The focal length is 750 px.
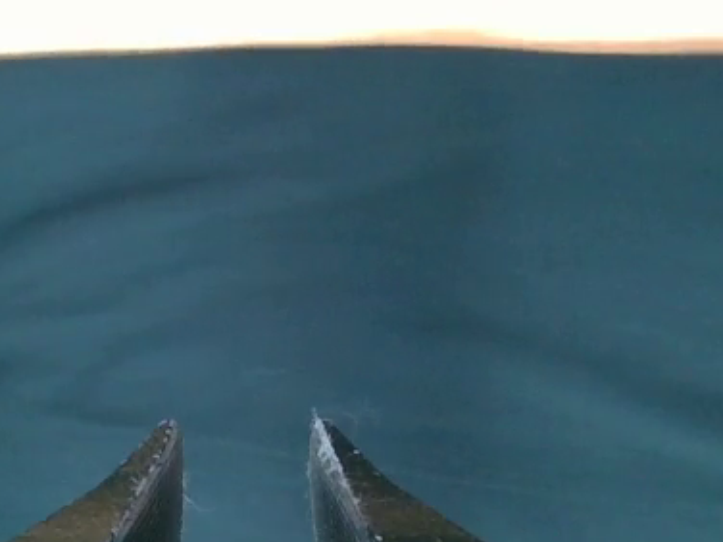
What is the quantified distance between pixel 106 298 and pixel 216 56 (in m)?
0.100

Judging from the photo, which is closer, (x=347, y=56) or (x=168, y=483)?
(x=168, y=483)

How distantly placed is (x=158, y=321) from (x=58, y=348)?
0.048 metres

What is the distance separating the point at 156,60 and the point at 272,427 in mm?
138

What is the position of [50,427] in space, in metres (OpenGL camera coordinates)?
(-0.132, -0.066, -0.299)

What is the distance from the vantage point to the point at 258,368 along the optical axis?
0.273m

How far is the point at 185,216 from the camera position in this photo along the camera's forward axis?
0.262 meters

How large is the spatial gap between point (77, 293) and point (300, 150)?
105 millimetres

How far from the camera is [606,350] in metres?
0.251

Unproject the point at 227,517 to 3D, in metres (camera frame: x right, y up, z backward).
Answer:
(-0.055, -0.102, -0.296)

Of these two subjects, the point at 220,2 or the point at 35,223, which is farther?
the point at 35,223

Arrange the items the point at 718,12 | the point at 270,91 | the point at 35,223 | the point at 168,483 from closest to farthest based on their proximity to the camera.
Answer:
1. the point at 168,483
2. the point at 718,12
3. the point at 270,91
4. the point at 35,223

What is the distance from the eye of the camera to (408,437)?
10.70 inches

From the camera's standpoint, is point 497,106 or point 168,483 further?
point 497,106

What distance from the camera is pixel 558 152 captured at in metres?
0.236

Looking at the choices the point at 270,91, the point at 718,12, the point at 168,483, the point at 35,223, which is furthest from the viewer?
the point at 35,223

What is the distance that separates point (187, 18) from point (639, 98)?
0.140m

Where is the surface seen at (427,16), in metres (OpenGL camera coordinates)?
(0.019, 0.075, -0.233)

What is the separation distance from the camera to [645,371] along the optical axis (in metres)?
0.251

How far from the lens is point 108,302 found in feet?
0.908

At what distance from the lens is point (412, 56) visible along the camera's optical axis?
23.5 cm

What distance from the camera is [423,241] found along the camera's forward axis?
251mm

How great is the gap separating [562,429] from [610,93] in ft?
0.358
